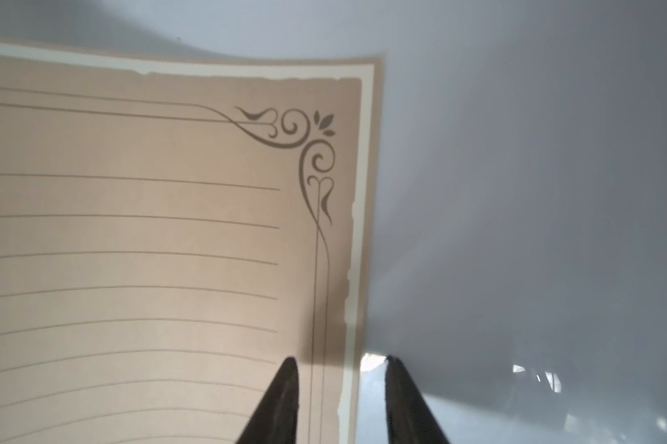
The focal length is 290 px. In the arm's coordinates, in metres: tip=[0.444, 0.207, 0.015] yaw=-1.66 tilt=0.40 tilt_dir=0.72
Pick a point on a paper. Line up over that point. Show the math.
Paper: pixel (158, 200)
Going straight down, the gripper lands at: (342, 367)
Gap right in the image ≈ -0.065 m
Gap up in the image ≈ 0.050 m
Image right, in the arm's axes = (cos(yaw), sin(yaw)) = (cos(-1.66), sin(-1.66)) = (-0.089, -0.996)
Image up, in the arm's axes = (-sin(yaw), cos(yaw)) = (0.996, -0.089)
Move = gap right × image right + gap up × image up = -0.065 × (-0.089, -0.996) + 0.050 × (0.996, -0.089) = (0.056, 0.060) m
Goal = tip + move = (0.444, 0.207) + (0.056, 0.060) = (0.500, 0.267) m
Distance to move = √(0.056² + 0.060²) = 0.082 m
Lined up already (within 0.02 m)? 0.082 ≥ 0.02, so no
